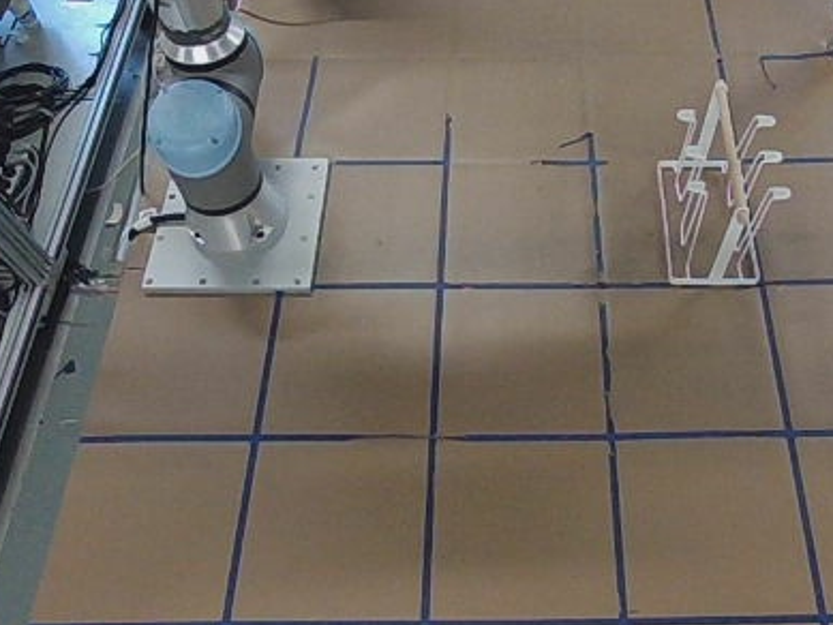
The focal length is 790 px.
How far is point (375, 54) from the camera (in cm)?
143.1
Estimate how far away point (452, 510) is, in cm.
101.5
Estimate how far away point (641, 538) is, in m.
0.996
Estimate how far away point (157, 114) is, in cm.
103.2
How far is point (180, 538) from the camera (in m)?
1.000
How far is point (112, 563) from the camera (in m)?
0.984
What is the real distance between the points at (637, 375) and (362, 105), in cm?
66.9
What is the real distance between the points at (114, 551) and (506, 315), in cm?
59.6
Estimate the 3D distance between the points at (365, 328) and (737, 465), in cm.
55.2
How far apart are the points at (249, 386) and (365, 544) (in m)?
0.285
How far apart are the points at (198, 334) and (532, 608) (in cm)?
61.2
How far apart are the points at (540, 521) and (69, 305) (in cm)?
166.4
